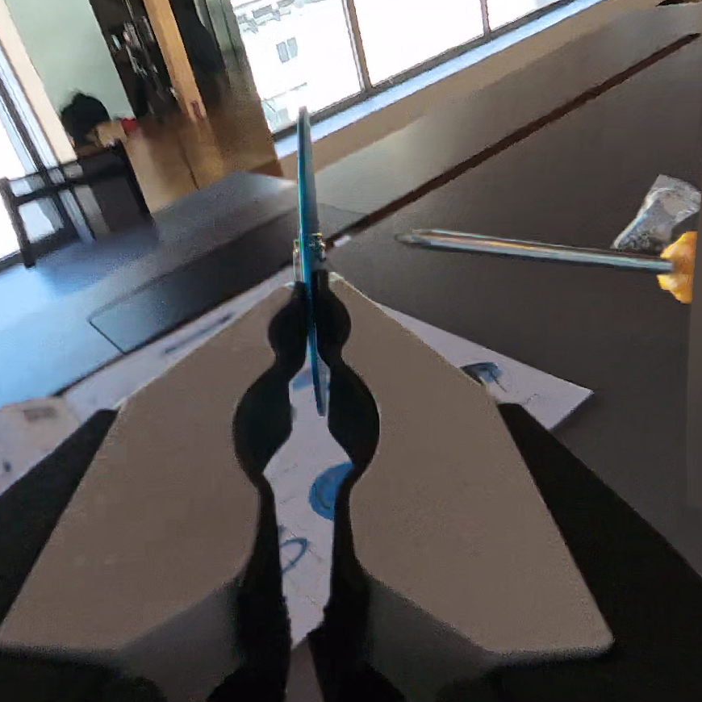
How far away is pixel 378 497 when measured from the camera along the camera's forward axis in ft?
0.27

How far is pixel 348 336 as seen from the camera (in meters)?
0.11

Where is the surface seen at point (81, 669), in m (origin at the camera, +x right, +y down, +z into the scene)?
(-0.027, 0.031, 0.062)

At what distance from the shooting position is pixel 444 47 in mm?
4679

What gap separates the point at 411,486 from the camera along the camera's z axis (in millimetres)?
83

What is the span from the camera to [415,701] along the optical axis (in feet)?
0.25

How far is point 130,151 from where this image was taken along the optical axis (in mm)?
2867

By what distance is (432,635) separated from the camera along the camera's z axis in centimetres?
6.7

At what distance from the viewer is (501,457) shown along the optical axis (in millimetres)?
88

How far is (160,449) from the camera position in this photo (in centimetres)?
8.7
